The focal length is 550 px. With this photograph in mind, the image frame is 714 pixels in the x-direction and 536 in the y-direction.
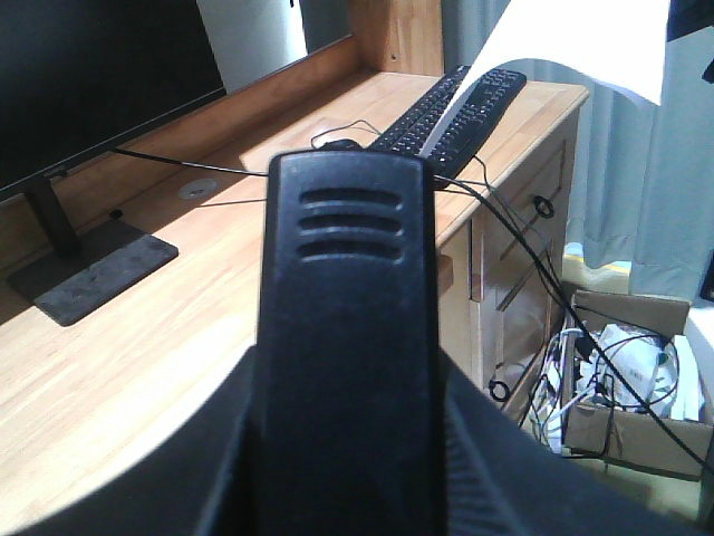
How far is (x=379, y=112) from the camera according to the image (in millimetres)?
1015

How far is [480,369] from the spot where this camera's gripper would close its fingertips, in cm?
89.2

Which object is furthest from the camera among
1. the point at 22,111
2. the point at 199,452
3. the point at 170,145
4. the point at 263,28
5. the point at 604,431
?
the point at 263,28

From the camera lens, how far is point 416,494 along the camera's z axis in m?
0.087

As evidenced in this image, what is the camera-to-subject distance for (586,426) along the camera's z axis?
1.086 metres

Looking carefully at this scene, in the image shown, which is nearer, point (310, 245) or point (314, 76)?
point (310, 245)

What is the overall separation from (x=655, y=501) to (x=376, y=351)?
1.196 metres

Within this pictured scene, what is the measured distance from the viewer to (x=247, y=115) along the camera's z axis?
40.18 inches

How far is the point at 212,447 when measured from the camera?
0.082 meters

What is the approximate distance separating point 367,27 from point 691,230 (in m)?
0.911

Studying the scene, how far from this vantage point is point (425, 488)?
87mm

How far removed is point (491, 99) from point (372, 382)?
2.998 feet

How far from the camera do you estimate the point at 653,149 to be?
1284 millimetres

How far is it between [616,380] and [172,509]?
50.64 inches

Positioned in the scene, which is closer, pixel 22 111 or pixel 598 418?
pixel 22 111

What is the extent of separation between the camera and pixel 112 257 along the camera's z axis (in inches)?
28.43

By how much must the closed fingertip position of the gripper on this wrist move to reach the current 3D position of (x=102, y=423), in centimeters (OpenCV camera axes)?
(-21.3, 13.1, 37.0)

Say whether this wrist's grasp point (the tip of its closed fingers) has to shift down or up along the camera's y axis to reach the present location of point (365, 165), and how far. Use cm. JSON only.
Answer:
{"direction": "up", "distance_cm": 4.4}

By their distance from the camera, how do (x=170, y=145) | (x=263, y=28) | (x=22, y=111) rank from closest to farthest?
(x=22, y=111)
(x=170, y=145)
(x=263, y=28)

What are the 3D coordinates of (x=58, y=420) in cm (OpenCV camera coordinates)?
(-25.8, 16.2, 50.3)

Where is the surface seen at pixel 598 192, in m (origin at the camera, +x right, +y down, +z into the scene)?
(0.676, -0.130, 1.466)

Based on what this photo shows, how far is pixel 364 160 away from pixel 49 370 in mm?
571

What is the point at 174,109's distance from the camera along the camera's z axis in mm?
700

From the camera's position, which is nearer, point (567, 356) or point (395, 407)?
point (395, 407)

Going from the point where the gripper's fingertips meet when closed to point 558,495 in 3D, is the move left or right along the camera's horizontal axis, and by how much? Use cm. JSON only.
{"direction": "right", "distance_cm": 2.6}

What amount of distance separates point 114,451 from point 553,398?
3.161 feet

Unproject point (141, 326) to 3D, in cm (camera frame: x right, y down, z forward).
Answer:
(-22.0, 9.2, 60.3)
